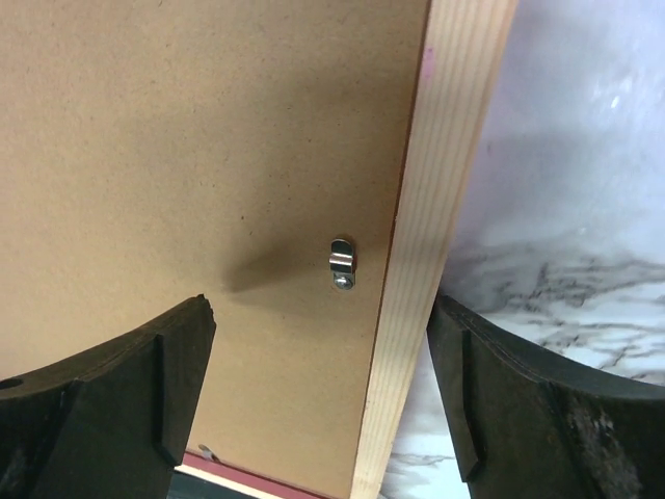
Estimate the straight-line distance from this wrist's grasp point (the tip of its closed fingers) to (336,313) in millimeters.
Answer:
11

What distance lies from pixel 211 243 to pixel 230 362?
71mm

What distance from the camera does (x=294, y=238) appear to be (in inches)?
5.60

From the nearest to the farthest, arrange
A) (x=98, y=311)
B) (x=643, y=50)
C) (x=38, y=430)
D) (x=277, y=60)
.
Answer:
(x=38, y=430) < (x=643, y=50) < (x=277, y=60) < (x=98, y=311)

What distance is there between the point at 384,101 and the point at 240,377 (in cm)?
15.3

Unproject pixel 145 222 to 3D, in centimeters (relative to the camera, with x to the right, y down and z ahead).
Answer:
(-7.4, -1.1, 15.8)

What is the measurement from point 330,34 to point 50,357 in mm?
256

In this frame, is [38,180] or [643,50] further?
[38,180]

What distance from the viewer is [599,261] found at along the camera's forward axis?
4.83 inches

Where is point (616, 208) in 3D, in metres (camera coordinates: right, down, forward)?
(0.078, -0.012, 0.111)

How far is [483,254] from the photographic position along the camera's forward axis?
133 mm

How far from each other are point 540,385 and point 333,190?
0.08 metres

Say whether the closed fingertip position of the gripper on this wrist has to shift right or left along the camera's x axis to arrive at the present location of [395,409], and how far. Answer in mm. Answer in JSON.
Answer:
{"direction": "right", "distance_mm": 31}

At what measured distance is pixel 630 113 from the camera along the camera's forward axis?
9.7 centimetres

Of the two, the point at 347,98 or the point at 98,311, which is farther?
the point at 98,311

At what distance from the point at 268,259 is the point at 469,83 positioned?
0.298 ft

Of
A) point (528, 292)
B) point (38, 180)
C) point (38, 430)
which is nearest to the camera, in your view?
point (38, 430)

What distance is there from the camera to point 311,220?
136mm

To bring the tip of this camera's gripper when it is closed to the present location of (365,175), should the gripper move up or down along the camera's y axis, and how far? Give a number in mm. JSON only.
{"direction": "up", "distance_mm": 42}

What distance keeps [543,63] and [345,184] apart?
60 mm

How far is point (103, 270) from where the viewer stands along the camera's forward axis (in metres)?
0.18

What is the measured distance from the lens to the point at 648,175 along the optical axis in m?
0.10

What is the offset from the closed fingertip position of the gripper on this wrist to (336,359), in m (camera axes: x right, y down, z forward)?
(0.006, 0.026, 0.025)

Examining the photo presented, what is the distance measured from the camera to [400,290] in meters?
0.13

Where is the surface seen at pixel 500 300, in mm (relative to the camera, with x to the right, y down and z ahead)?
(58, 17, 142)

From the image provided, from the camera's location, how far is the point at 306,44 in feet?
0.34

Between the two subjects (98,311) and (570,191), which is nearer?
(570,191)
